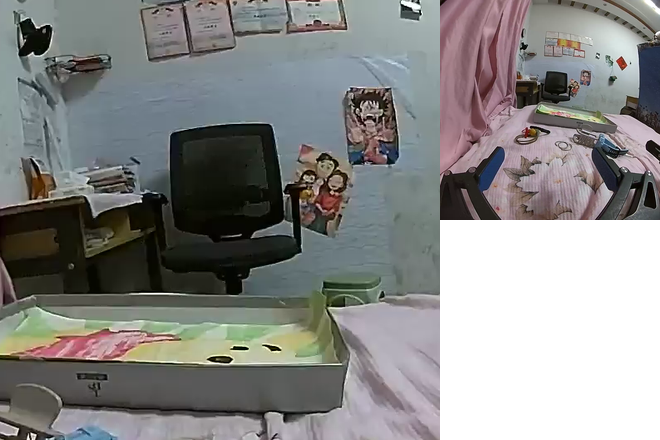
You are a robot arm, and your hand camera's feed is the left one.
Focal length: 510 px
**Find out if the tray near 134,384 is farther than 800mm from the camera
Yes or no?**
no

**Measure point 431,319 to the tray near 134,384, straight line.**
387mm

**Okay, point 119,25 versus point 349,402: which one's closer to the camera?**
point 349,402

